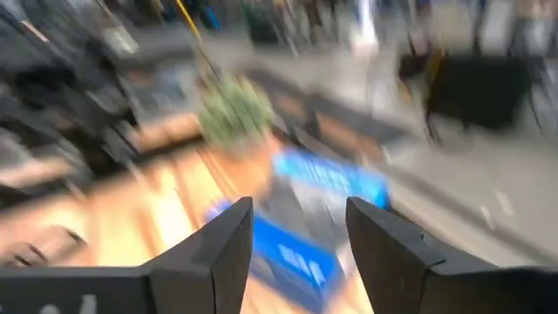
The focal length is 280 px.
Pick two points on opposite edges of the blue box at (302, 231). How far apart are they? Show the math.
Real size ~ 19.6 cm
Edge pixels: (272, 286), (341, 163)
Apparent size = sqrt((341 - 272)**2 + (286 - 163)**2) = 141 px
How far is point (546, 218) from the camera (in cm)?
144.3
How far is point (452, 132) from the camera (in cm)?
222.6
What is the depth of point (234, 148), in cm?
56.6
